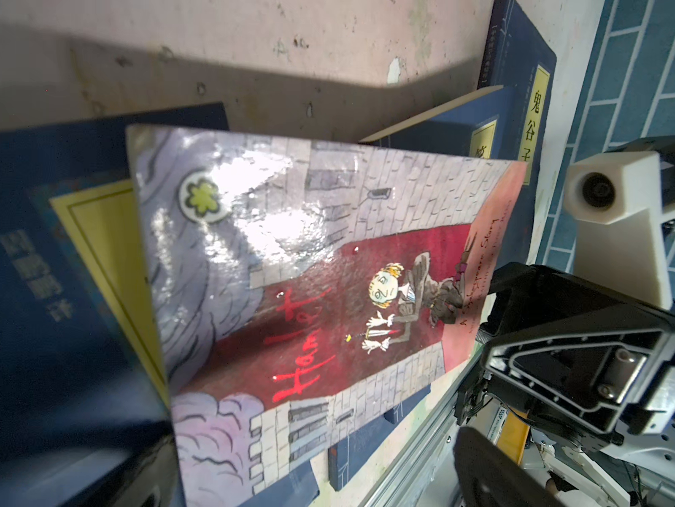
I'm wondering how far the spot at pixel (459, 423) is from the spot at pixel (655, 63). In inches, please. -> roughly 23.5 inches
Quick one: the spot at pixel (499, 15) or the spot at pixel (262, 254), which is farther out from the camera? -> the spot at pixel (499, 15)
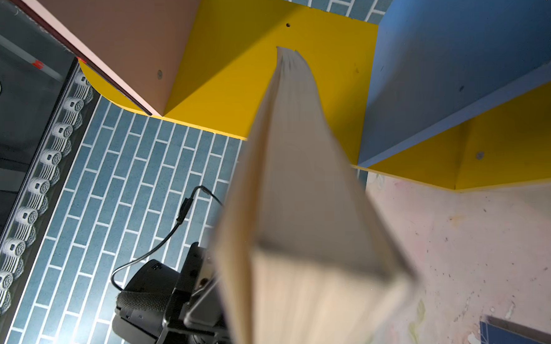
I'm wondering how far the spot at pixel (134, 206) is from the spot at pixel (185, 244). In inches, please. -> roughly 6.9 inches
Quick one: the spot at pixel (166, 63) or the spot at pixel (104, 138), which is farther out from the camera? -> the spot at pixel (104, 138)
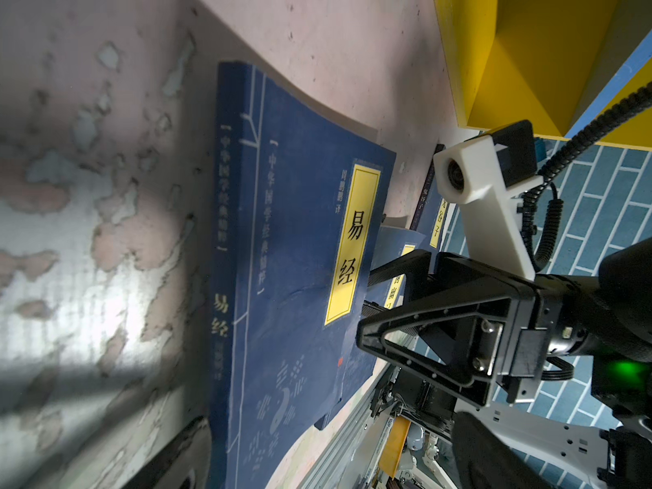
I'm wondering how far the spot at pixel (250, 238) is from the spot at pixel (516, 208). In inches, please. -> roughly 6.7 inches
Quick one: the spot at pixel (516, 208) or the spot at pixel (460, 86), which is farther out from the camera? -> the spot at pixel (460, 86)
